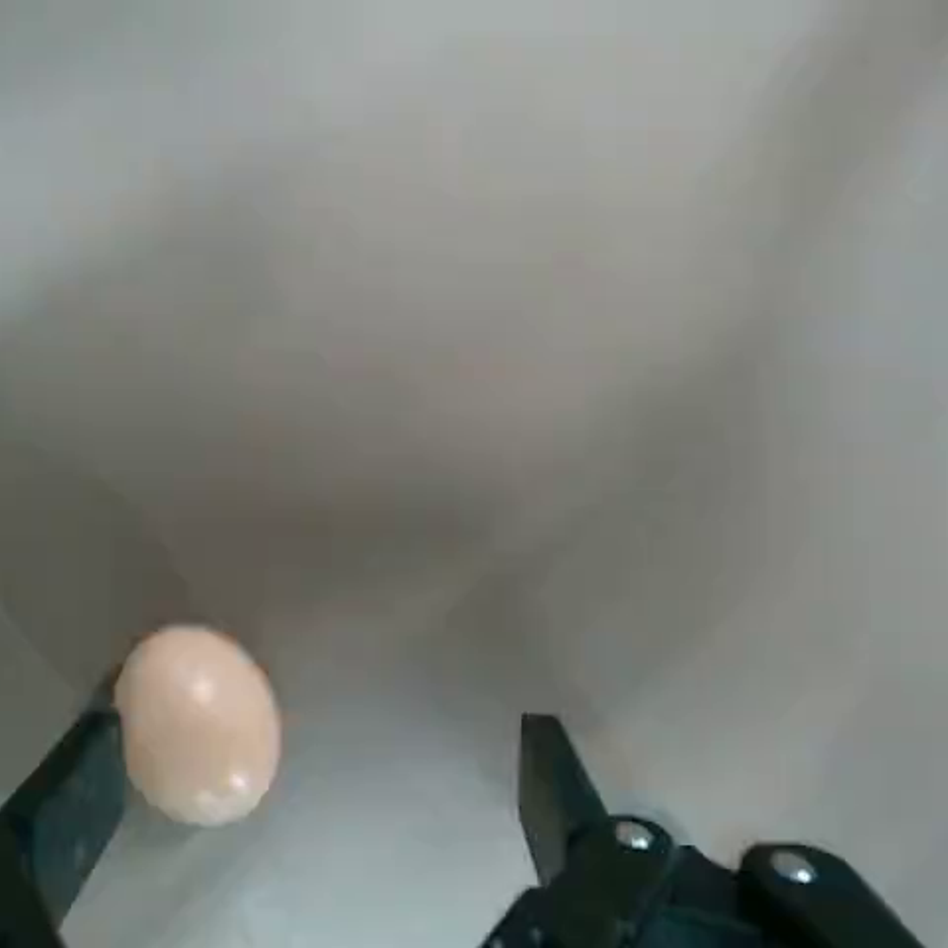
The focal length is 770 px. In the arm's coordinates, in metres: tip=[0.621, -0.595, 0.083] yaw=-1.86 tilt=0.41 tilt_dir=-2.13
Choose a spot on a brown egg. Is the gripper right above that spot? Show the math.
Brown egg: pixel (198, 711)
Spot straight below the gripper: (241, 601)
Error right in the image: about -0.022 m
Error up in the image: about -0.004 m
Image right, in the arm's axes = (cos(yaw), sin(yaw)) = (cos(-1.86), sin(-1.86)) = (-0.285, -0.958)
Image up, in the arm's axes = (-sin(yaw), cos(yaw)) = (0.958, -0.285)
Move = error right * image right + error up * image up = -0.022 * (-0.285, -0.958) + (-0.004) * (0.958, -0.285) = (0.002, 0.022) m
New position = tip + move = (0.621, -0.595) + (0.002, 0.022) = (0.623, -0.573) m
Length of the move = sqrt(0.002^2 + 0.022^2) = 0.022 m
Lined up (within 0.02 m)? 0.022 >= 0.02, so no
